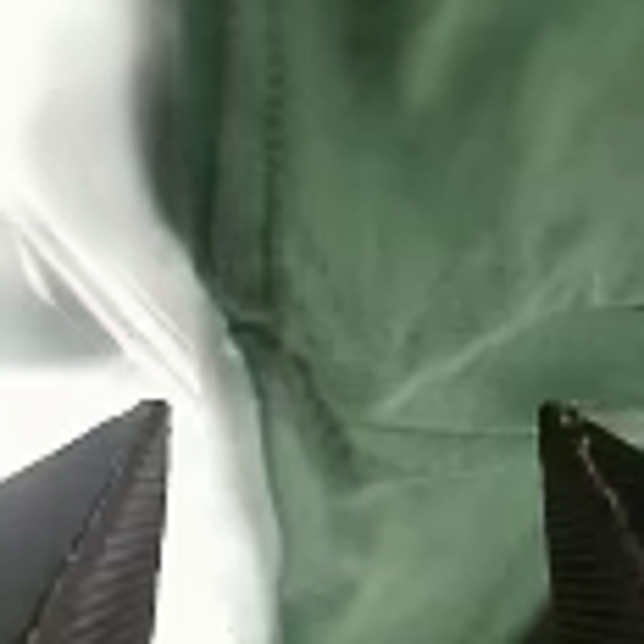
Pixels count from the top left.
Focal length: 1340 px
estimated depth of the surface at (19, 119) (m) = 0.147
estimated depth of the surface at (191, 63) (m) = 0.157
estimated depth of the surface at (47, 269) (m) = 0.162
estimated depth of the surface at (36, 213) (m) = 0.156
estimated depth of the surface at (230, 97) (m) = 0.165
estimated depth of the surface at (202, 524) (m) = 0.218
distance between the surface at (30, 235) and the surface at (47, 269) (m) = 0.006
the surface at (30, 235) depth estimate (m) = 0.158
